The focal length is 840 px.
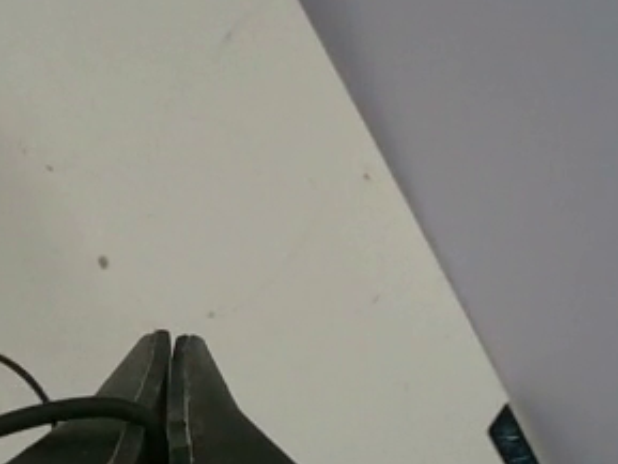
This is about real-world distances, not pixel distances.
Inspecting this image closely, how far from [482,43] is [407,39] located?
0.049 m

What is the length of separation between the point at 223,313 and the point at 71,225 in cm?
10.5

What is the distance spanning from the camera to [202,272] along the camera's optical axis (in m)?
0.469

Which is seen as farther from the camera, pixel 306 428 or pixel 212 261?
pixel 306 428

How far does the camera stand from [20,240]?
0.400 metres

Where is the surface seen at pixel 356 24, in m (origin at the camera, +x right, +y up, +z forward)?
(0.028, 0.131, 0.544)

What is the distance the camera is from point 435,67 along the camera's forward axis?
527mm

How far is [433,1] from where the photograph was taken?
1.649 ft

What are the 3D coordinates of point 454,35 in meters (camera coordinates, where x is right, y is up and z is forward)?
(0.083, 0.115, 0.508)

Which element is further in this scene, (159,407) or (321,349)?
(321,349)

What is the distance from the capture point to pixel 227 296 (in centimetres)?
47.9

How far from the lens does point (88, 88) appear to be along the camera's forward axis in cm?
43.5

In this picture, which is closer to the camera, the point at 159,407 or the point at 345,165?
the point at 159,407

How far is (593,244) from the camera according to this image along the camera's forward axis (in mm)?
531

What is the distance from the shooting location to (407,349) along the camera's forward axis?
573mm

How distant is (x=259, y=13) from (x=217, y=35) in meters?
0.038

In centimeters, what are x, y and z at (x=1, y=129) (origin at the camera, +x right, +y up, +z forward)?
(-15.2, 5.1, 40.0)

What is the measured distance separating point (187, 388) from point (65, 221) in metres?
0.324

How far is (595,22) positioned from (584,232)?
5.24 inches

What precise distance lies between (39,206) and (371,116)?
0.252m

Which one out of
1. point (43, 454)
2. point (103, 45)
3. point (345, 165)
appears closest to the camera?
point (43, 454)

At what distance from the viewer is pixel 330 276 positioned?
0.534 meters

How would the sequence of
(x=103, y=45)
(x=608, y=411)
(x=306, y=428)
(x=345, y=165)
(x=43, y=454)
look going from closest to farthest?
(x=43, y=454)
(x=103, y=45)
(x=306, y=428)
(x=345, y=165)
(x=608, y=411)
